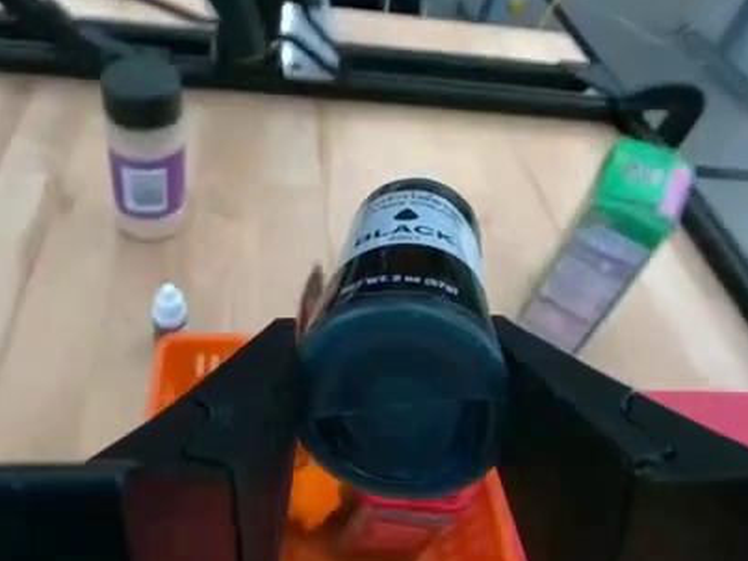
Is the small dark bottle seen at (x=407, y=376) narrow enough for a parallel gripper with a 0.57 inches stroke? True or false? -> false
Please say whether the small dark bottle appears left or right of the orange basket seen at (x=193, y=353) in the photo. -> right
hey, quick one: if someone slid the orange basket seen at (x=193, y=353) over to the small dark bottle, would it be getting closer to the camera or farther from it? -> closer
